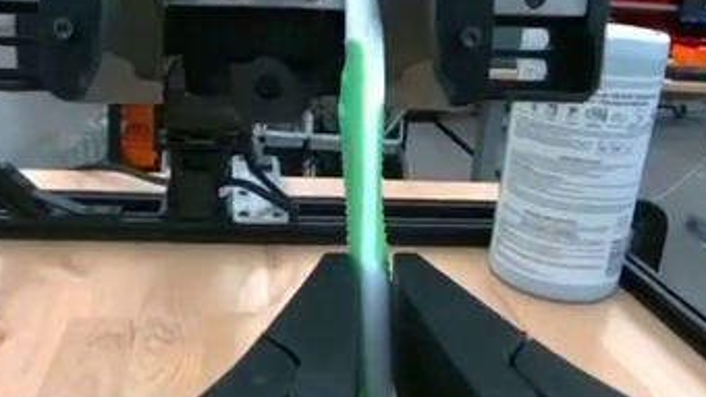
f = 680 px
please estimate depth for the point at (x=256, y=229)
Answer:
The depth is 60.0 centimetres.
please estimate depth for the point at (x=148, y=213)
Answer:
The depth is 59.5 centimetres.
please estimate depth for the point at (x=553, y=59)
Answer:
The depth is 19.3 centimetres.
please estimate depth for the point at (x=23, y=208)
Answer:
The depth is 55.4 centimetres.
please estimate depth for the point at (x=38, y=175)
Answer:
The depth is 68.0 centimetres.
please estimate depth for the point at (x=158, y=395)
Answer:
The depth is 39.2 centimetres.
